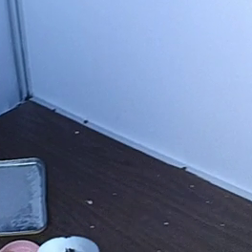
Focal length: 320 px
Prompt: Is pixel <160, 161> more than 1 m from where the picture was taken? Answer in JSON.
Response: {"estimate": false}

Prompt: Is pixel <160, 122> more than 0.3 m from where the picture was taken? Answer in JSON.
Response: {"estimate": true}

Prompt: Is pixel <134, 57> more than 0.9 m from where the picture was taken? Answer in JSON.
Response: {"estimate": false}

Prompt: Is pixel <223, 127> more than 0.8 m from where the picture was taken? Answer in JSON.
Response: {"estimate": false}

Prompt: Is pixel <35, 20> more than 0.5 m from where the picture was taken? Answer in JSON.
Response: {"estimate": true}

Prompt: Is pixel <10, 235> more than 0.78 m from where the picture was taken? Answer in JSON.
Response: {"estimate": false}

